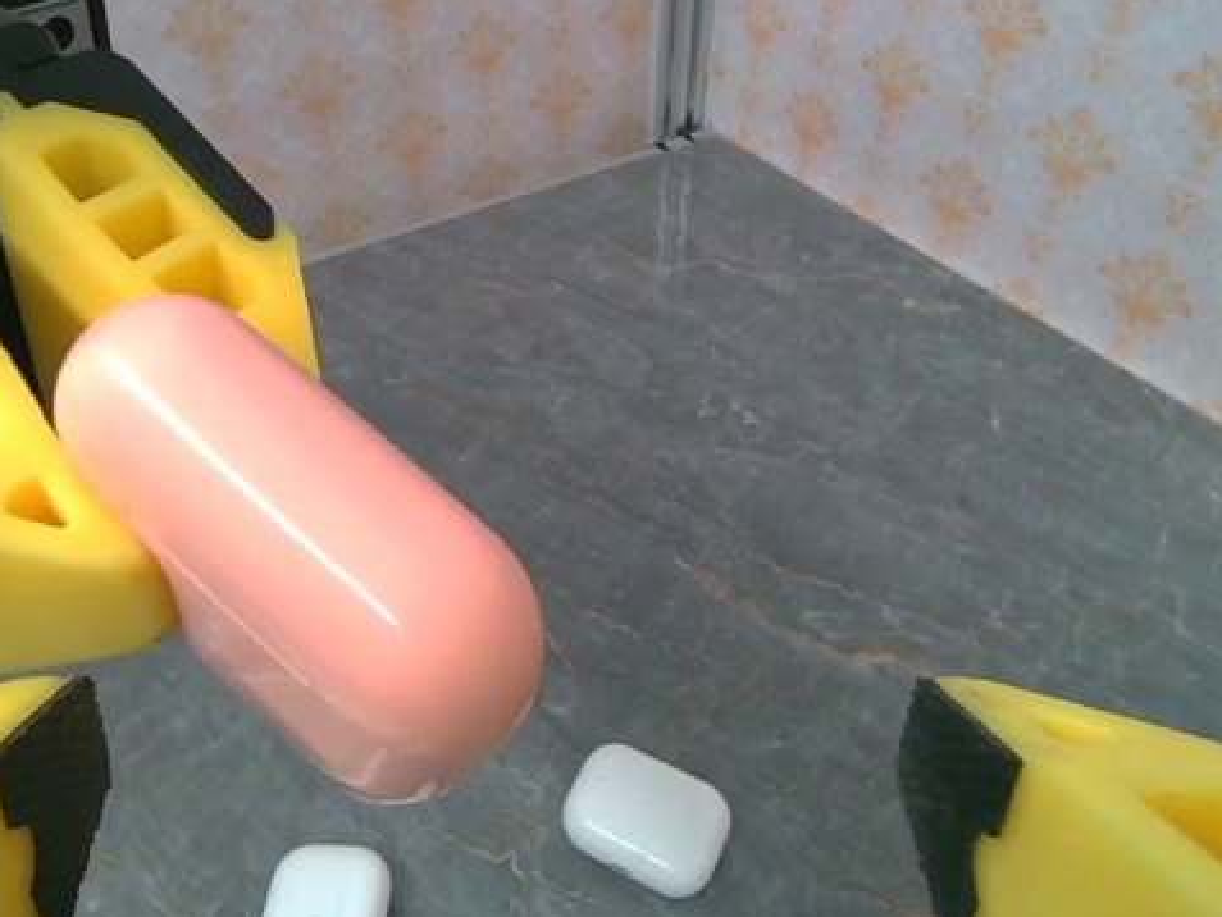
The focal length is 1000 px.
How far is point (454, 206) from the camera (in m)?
0.872
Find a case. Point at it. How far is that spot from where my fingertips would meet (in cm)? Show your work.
Where the fingertips would meet: at (503, 726), depth ~ 9.3 cm
Case: at (311, 539), depth ~ 9.3 cm
Ahead = object depth - fingertip depth = 9.3 - 9.3 = 0.0 cm
Right of the fingertips ~ -1.8 cm
Down from the fingertips ~ -1.8 cm
Total distance = sqrt(ahead**2 + right**2 + down**2) = sqrt(0.0**2 + (-1.8)**2 + (-1.8)**2) = 2.5 cm
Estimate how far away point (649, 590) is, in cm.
48.1
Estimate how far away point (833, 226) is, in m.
0.739
